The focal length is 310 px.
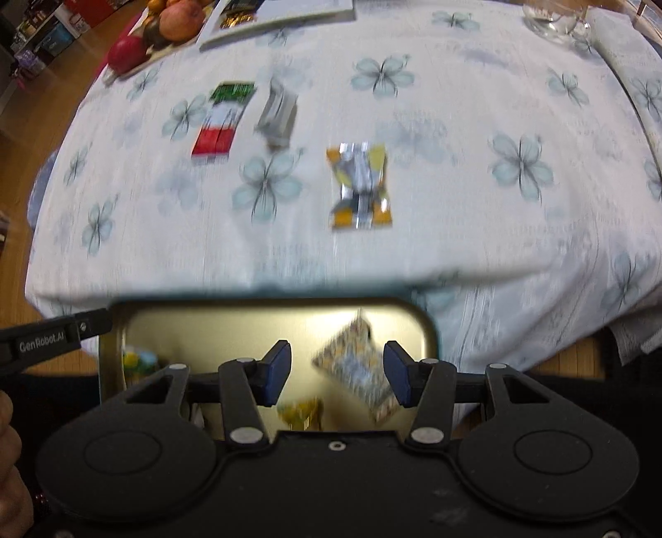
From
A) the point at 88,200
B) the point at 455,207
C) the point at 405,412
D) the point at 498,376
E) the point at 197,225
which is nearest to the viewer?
the point at 498,376

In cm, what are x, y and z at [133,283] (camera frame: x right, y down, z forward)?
(-22.4, 1.2, 28.3)

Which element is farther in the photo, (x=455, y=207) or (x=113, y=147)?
(x=113, y=147)

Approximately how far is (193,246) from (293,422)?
189 millimetres

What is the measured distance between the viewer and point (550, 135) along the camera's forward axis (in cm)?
25.4

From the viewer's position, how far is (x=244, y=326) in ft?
0.81

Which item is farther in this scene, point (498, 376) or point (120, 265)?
point (120, 265)

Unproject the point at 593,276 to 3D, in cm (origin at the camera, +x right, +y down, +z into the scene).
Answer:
(23.6, 0.4, 21.5)

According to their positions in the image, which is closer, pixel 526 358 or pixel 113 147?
pixel 526 358

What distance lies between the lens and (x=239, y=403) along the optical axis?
0.07m

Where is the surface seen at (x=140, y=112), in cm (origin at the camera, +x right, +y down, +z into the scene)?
(-30.1, -24.2, 35.1)

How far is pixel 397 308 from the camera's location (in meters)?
0.23

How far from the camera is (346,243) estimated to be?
10.16 inches

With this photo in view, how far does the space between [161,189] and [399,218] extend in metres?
0.27

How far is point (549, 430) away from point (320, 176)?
0.872 ft

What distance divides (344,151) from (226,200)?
4.89 inches

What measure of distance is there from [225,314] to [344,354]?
11.0 cm

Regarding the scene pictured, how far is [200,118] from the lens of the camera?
32.2cm

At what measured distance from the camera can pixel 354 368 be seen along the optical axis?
21.2cm

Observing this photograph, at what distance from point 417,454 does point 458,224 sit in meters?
0.23

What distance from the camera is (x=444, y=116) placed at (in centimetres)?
27.5

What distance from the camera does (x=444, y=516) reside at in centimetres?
3.5

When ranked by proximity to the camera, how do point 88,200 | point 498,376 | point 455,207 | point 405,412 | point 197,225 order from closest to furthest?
point 498,376, point 405,412, point 455,207, point 197,225, point 88,200
